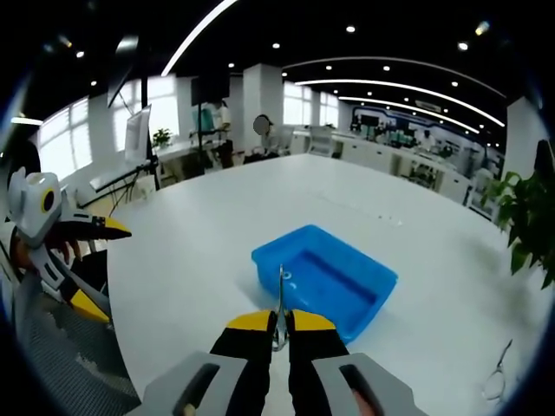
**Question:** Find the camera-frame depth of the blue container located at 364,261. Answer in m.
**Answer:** 0.234 metres

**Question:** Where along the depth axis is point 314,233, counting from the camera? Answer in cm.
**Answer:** 29.3 centimetres

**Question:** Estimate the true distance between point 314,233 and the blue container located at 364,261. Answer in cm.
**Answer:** 9.4 centimetres

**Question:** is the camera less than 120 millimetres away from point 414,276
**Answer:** no

